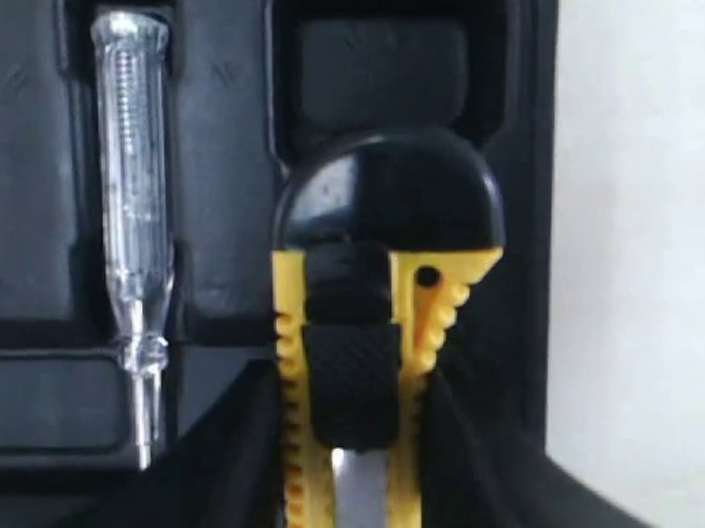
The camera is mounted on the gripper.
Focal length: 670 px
Checking the surface at (441, 70) against the surface at (223, 482), the farther from the camera turns out to be the surface at (441, 70).
Of the surface at (500, 49) and the surface at (446, 248), the one nearer the lens is the surface at (446, 248).
Straight-line distance, the surface at (552, 372) to the surface at (441, 70): 76 millimeters.
